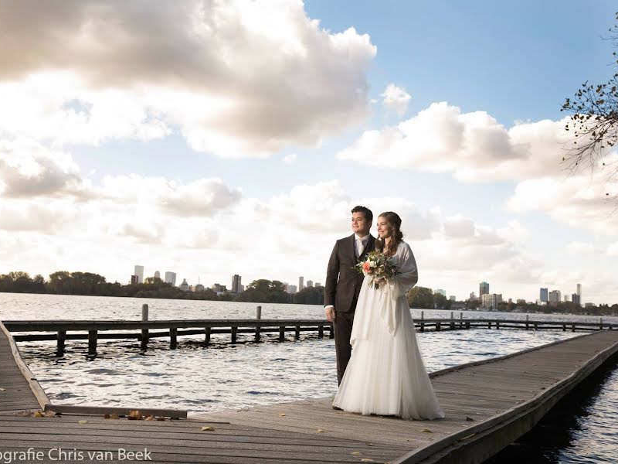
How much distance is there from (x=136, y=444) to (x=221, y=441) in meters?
0.70

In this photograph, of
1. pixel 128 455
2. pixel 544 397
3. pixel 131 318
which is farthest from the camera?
pixel 131 318

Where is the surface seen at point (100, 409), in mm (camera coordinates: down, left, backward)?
(1753, 2056, -5512)

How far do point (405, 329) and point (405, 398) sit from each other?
772mm

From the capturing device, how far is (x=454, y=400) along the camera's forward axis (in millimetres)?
8334

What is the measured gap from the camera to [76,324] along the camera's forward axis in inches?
860

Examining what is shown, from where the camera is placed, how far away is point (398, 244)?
644cm

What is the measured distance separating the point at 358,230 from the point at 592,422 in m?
8.07

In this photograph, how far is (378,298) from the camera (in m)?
6.40

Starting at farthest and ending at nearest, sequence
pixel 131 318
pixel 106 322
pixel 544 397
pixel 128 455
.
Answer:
pixel 131 318
pixel 106 322
pixel 544 397
pixel 128 455

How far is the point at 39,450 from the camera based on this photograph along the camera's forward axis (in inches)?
159

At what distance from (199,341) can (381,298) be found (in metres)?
25.9

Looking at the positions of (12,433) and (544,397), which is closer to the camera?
(12,433)

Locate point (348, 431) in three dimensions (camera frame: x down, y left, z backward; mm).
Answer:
(1975, -394, -5506)

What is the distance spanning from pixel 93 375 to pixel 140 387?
2.87 m

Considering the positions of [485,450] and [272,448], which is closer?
[272,448]

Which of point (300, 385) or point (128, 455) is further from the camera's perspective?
point (300, 385)

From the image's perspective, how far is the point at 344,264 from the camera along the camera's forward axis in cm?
688

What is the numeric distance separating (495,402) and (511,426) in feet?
4.36

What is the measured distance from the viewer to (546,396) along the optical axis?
9.40 m

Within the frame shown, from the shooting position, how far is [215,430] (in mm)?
5128

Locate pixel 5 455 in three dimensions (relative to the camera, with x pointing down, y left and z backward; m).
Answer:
(1.56, 2.13, -3.91)

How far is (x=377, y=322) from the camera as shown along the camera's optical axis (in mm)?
6360
